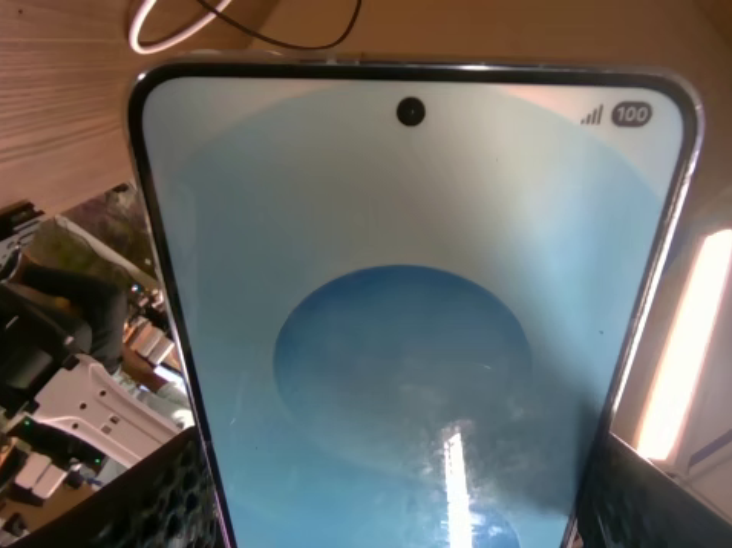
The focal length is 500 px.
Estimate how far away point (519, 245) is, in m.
0.067
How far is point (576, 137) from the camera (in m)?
0.060
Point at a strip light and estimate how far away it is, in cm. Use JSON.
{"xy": [682, 358], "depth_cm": 188.5}
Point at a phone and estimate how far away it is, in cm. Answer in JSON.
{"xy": [414, 212], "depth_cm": 6.5}
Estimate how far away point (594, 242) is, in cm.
6.7
